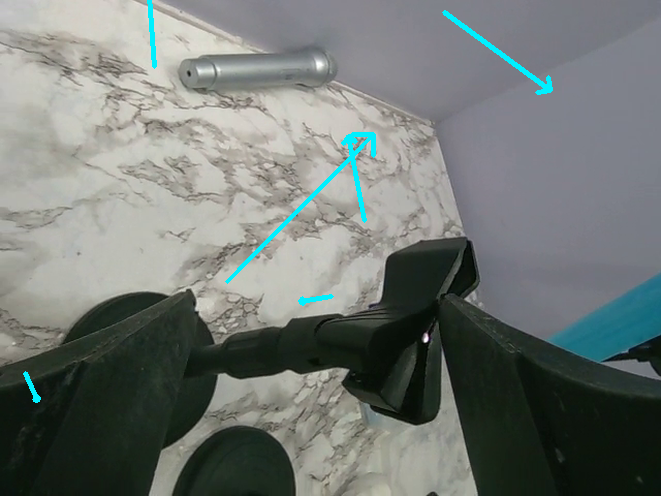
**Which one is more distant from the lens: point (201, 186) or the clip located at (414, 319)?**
point (201, 186)

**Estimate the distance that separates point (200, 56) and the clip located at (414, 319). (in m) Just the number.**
0.346

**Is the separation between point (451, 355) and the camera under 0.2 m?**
yes

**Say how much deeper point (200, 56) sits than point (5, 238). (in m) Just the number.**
0.131

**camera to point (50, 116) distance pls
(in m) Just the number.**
0.281

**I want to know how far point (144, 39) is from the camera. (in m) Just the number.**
0.358

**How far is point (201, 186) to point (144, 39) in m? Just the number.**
0.140

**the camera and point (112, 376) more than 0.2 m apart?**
no

